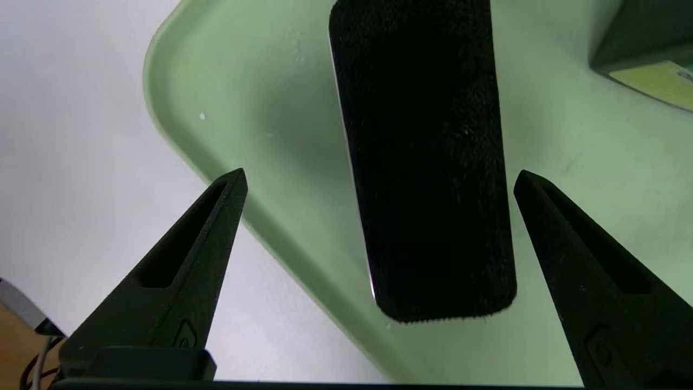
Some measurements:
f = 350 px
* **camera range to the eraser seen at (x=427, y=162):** 0.123 m.
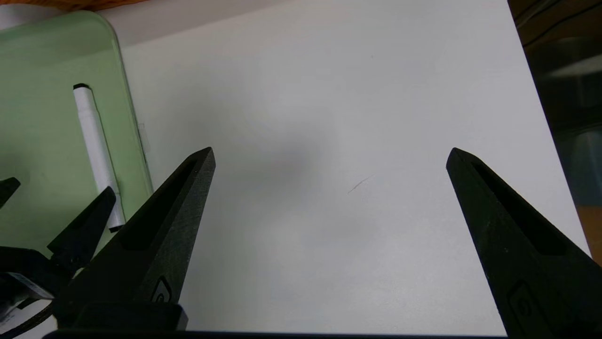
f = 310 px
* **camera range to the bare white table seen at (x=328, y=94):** 0.315 m.
